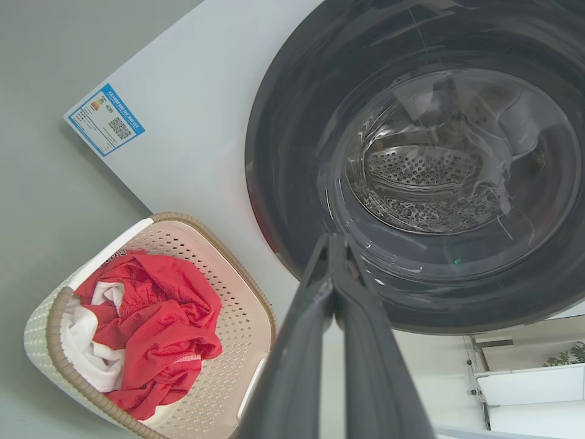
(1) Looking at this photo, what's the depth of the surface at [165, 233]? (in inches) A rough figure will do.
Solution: It's roughly 18 inches from the lens.
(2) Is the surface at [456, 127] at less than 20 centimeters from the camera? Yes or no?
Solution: No.
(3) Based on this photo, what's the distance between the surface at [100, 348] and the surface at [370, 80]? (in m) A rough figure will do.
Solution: Around 0.44 meters, point to point.
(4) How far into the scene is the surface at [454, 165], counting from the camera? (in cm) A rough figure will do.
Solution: About 35 centimeters.
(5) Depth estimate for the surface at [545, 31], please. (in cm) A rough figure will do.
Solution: About 21 centimeters.
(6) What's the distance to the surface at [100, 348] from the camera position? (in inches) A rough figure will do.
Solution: Close to 15 inches.
